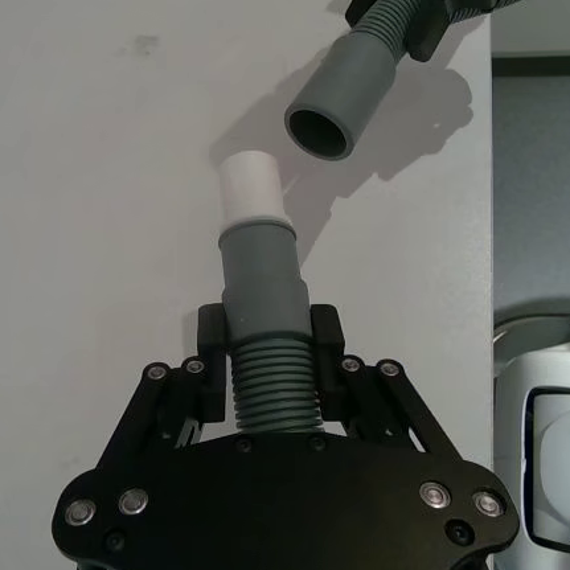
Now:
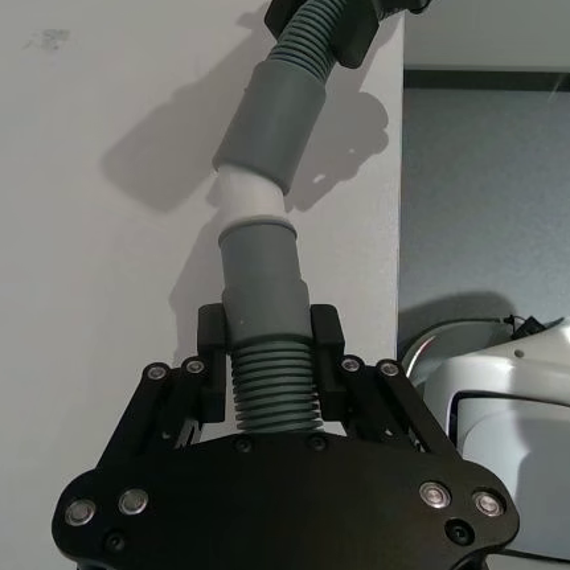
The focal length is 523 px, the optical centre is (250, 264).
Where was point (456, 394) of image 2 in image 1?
[532, 390]
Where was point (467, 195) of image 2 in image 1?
[538, 185]
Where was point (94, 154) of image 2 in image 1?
[187, 154]
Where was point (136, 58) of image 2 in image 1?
[222, 62]
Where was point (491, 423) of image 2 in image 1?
[569, 421]
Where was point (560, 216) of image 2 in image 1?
out of view
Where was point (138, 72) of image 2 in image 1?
[224, 74]
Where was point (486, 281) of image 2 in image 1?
[558, 274]
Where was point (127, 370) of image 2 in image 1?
hidden
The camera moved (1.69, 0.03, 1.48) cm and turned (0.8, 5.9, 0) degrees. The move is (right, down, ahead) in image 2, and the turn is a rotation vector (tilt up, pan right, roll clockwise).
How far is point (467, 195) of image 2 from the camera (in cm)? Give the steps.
In image 1: (538, 185)
Lens distortion: small
Corrected for the turn = (538, 185) rotated by (-0.8, -5.9, 0) degrees = (471, 196)
Disparity in x = 471 - 467 = 4 px, too small to triangulate
Estimated depth ≈ 110.1 cm
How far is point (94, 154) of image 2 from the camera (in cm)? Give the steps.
In image 1: (187, 154)
Lens distortion: small
Corrected for the turn = (187, 154) rotated by (-0.8, -5.9, 0) degrees = (132, 160)
Disparity in x = 132 - 94 = 38 px
Pixels from centre = 132 - 250 = -118 px
Depth = (focal length × move right - pixels from centre × move ahead) / disparity = (523 × 1.69 - (-118) × 1.48) / 38 = (883.87 - (-174.64)) / 38 = 1058.51 / 38 = 27.9 cm
